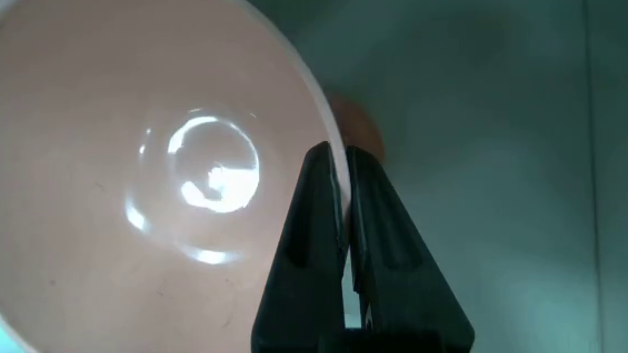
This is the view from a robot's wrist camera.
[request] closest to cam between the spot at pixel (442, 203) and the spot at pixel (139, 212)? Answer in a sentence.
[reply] The spot at pixel (139, 212) is the nearer one.
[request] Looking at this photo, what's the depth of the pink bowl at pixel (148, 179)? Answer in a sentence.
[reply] It's about 7.8 in away.
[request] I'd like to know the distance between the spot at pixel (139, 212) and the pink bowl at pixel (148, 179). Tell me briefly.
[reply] 0.8 in
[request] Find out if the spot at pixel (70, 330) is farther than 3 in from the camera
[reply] yes
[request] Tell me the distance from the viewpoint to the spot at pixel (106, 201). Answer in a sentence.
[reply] Its depth is about 7.6 in.
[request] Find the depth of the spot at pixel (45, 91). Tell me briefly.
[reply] Roughly 6.4 in from the viewpoint.
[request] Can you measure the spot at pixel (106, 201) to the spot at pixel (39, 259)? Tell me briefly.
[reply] About 1.5 in.
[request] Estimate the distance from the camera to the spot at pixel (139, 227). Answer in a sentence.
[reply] It's about 7.8 in away.
